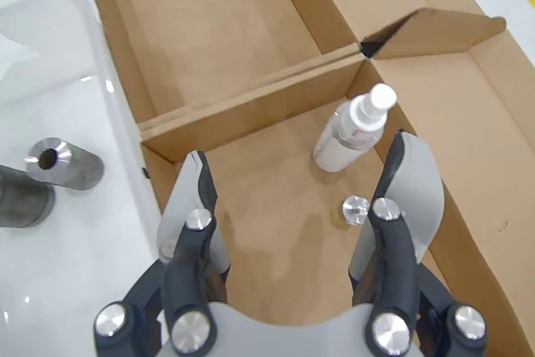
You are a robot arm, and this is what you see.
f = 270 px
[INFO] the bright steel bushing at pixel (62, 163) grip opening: 3.8 cm
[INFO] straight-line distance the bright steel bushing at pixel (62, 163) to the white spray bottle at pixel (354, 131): 23.7 cm
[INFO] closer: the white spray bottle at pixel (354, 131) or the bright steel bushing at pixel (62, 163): the white spray bottle
